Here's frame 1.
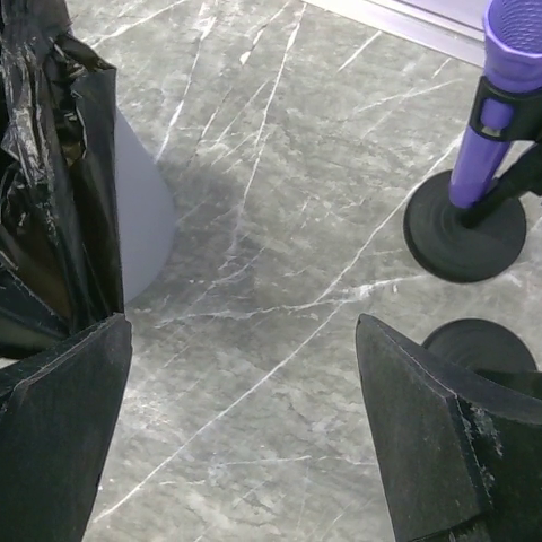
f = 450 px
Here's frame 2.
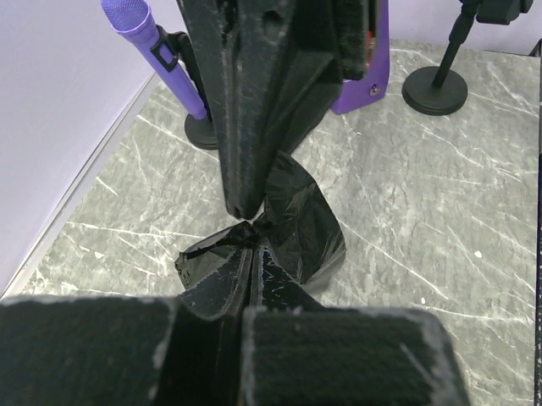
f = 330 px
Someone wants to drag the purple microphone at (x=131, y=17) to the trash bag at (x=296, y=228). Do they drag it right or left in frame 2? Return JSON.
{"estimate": "right"}
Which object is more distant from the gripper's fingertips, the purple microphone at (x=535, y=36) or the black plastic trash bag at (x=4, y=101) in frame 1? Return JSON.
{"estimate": "purple microphone"}
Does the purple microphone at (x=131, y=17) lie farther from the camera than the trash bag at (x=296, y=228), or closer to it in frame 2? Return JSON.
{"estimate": "farther"}
